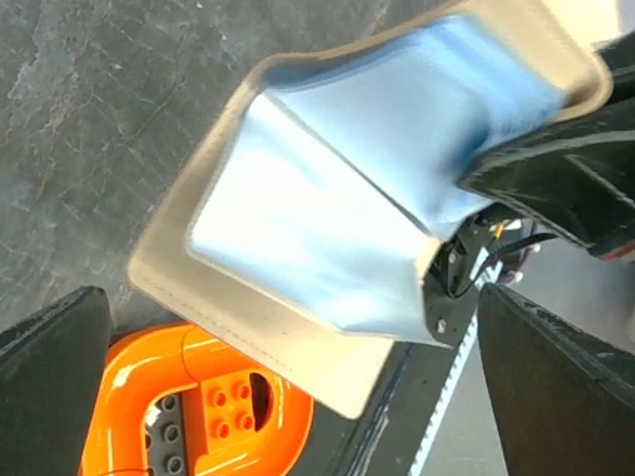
Question: How far back from the lens is pixel (527, 439)? Answer in centimeters. Round it. Answer in JSON.
Answer: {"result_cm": 12}

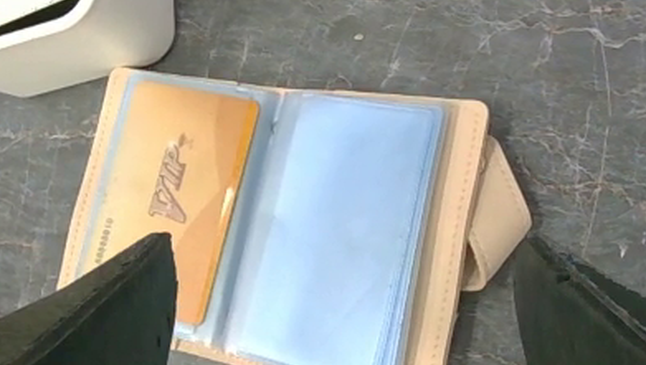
Question: How far back from the lens is pixel (30, 37)? Answer in centimeters. Round it. Answer in JSON.
Answer: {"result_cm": 25}

